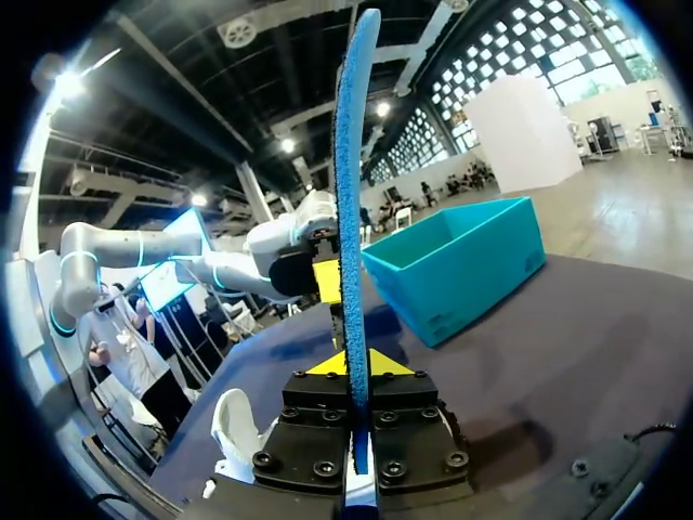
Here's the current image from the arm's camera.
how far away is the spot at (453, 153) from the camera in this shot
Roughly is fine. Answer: 241 in from the camera.
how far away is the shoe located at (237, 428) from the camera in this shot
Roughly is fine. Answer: 5 in from the camera.
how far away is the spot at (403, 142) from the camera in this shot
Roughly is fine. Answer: 281 in from the camera.
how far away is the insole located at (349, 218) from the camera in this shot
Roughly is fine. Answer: 3 in from the camera.
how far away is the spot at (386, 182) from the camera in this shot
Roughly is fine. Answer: 270 in from the camera.
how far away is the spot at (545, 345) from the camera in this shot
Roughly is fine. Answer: 8 in from the camera.
